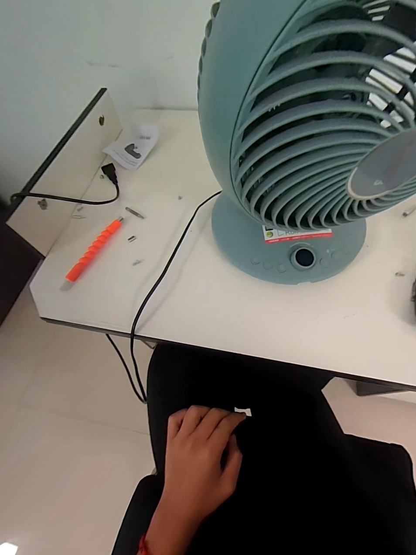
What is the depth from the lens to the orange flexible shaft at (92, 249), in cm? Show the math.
Edge pixels: (121, 217), (62, 290)
Real size parallel to the image plane ≈ 17.1 cm
Size in pixels = √((121 − 62)² + (290 − 217)²) = 94 px
Focal length ≈ 240 px
Distance from the camera = focal length × real size ÷ size in pixels = 240 × 17.1 ÷ 94 = 43.7 cm
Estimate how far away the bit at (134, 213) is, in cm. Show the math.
Edge pixels: (125, 207), (144, 218)
Real size parallel to the image plane ≈ 4.3 cm
Size in pixels = √((144 − 125)² + (218 − 207)²) = 22 px
Distance from the camera = focal length × real size ÷ size in pixels = 240 × 4.3 ÷ 22 = 46.9 cm
